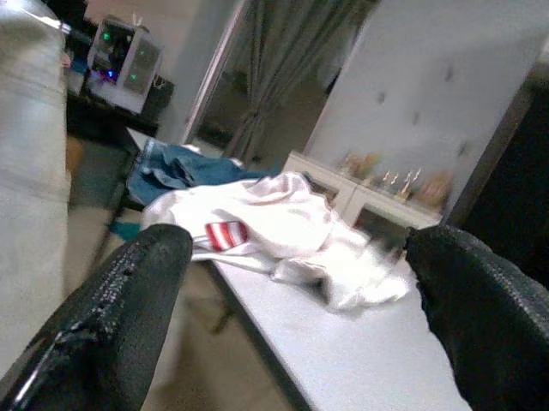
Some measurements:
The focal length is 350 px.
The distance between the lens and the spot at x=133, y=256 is 7.2 cm.
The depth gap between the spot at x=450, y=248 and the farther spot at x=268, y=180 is 43.8 cm.
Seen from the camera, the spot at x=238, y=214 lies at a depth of 43.1 cm.
